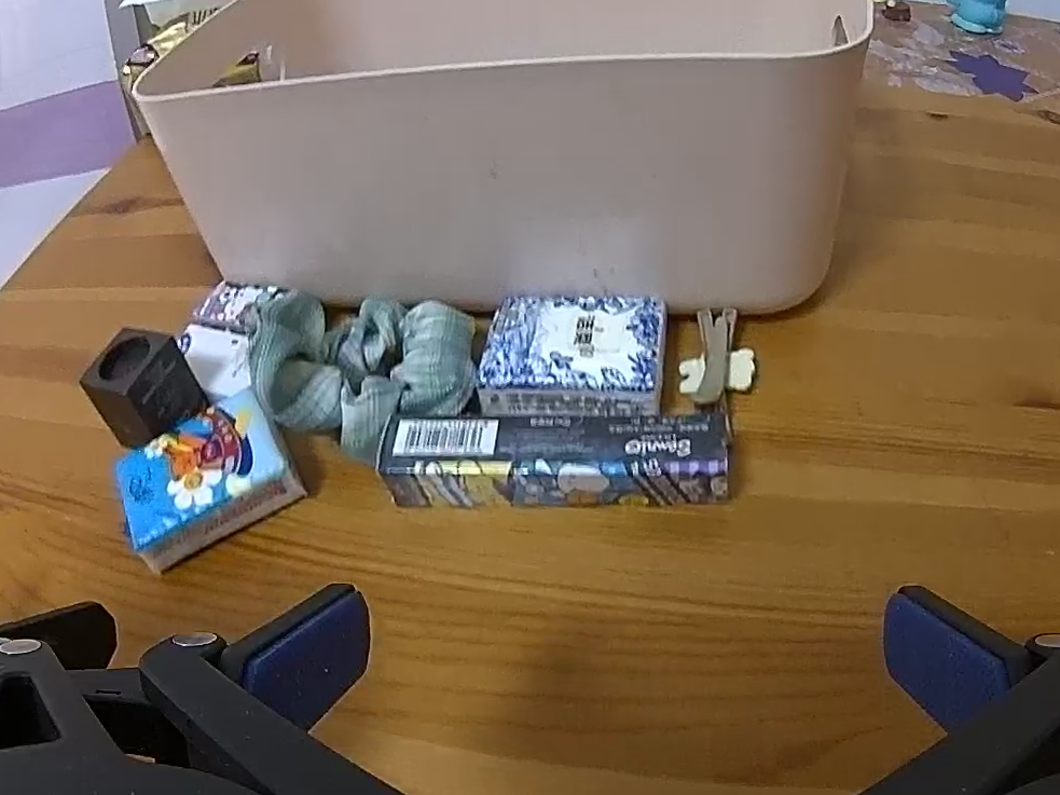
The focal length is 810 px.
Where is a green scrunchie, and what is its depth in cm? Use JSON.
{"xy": [369, 368], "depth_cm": 29.4}
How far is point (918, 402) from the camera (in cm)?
28.8
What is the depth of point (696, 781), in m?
0.200
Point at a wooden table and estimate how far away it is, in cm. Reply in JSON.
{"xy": [1021, 427], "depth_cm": 27.6}
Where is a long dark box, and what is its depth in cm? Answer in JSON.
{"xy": [558, 460], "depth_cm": 25.1}
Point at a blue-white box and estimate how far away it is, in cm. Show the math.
Location: (574, 352)
Edges: (481, 355), (663, 355)
Size in pixels = 663 − 481 = 182 px
Physical size ≈ 6.6 cm
Depth = focal length × physical size / size in pixels = 810 × 6.6 / 182 = 29.4 cm
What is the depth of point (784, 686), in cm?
21.8
